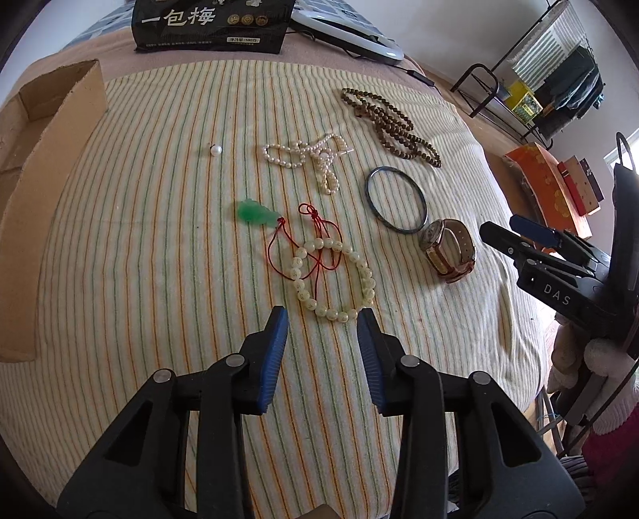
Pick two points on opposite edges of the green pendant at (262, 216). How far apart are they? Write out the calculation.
Actual size: about 3.0 cm
Edge pixels: (236, 206), (277, 222)
Apparent size = sqrt((277 - 236)^2 + (222 - 206)^2) = 44 px
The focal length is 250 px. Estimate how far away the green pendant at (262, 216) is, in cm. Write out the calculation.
Depth = focal length * actual size / apparent size = 250 * 3.0 / 44 = 17.0 cm
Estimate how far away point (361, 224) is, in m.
0.193
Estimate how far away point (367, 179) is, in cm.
21.0
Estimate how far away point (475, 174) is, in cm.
30.1
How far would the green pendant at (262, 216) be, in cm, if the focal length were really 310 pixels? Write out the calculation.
Depth = focal length * actual size / apparent size = 310 * 3.0 / 44 = 21.1 cm
